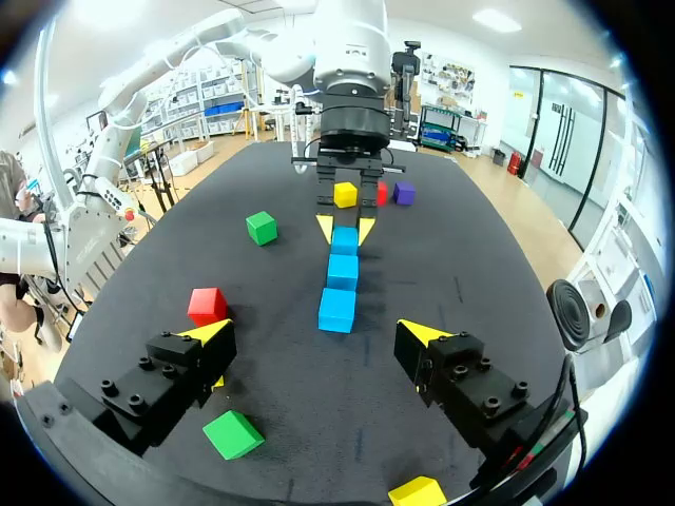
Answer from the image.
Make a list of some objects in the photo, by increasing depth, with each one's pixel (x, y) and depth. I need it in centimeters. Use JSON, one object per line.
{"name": "red cube", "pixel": [207, 306], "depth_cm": 18.0}
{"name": "blue cube", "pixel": [336, 311], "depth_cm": 18.5}
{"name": "blue cube", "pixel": [343, 270], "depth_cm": 22.2}
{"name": "blue cube", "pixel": [345, 240], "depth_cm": 25.3}
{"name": "green cube", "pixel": [262, 227], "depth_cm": 27.8}
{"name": "yellow cube", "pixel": [346, 193], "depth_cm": 35.1}
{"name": "purple cube", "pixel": [404, 192], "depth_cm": 35.9}
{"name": "red cube", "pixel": [382, 187], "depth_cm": 36.1}
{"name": "white box", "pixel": [181, 164], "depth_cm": 242.7}
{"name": "metal shelving rack", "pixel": [184, 117], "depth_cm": 255.4}
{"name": "white box", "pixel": [205, 153], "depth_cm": 283.3}

